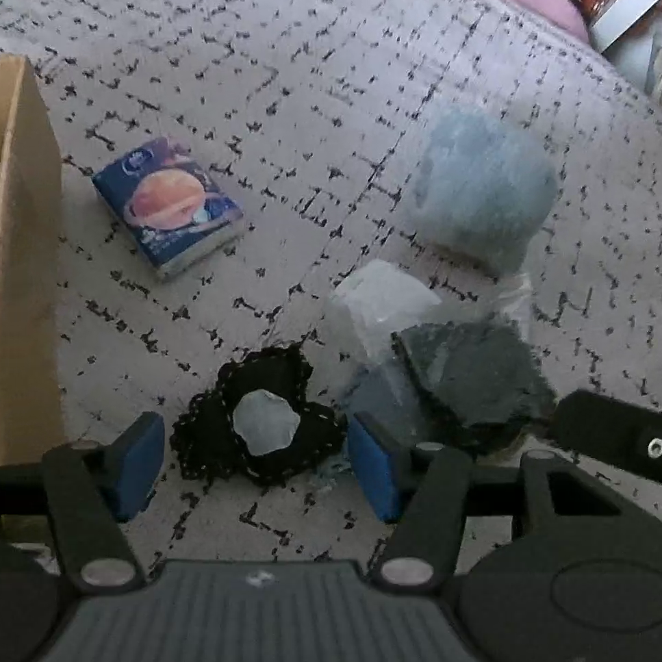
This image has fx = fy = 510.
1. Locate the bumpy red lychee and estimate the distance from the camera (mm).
I don't see any bumpy red lychee in this image.
2. Can you see the black lacy cloth?
yes
3. Where in the image can you see a blue tissue pack?
(168, 208)
